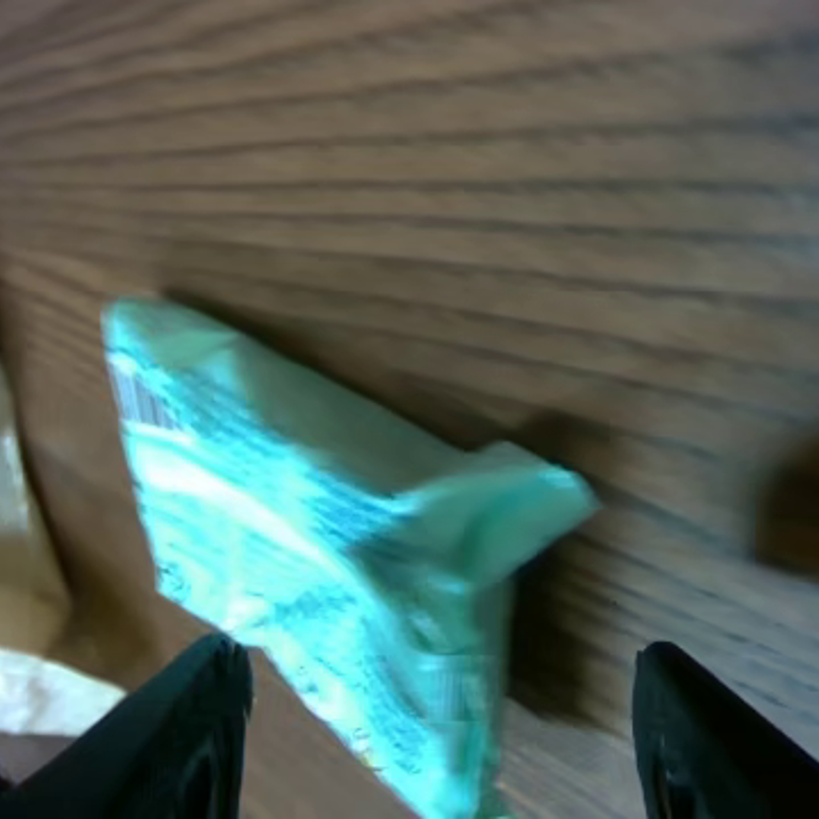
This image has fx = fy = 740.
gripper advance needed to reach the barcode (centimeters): 6.6
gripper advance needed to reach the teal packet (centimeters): 2.4
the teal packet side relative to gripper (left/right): left
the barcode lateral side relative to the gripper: left
